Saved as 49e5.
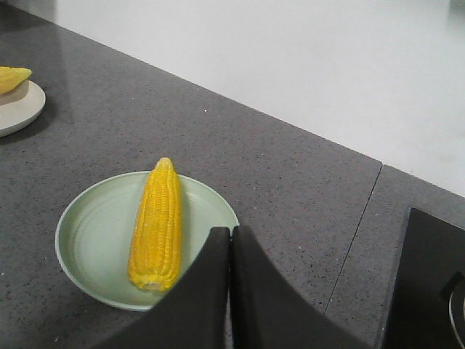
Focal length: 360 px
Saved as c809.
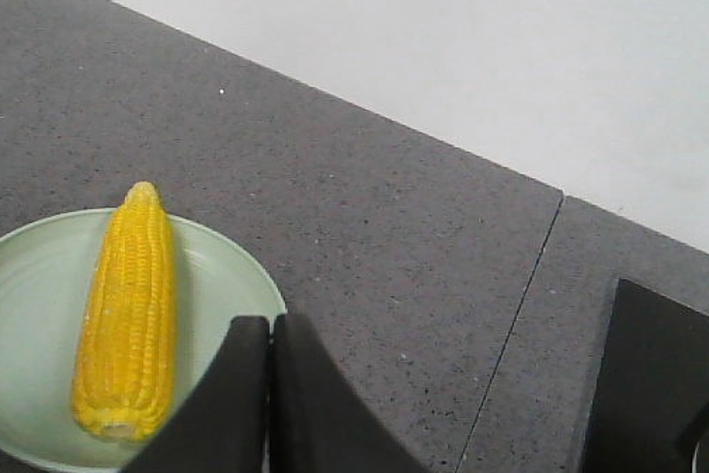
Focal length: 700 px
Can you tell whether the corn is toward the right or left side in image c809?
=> Left.
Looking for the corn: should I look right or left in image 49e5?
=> Left.
